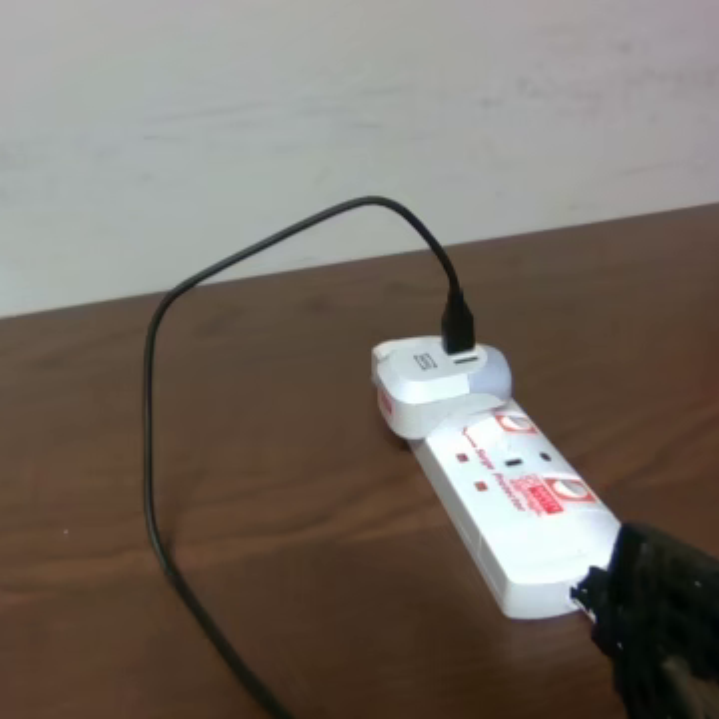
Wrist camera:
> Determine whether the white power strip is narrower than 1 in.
No
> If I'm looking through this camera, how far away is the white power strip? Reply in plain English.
Looks like 11.4 in.
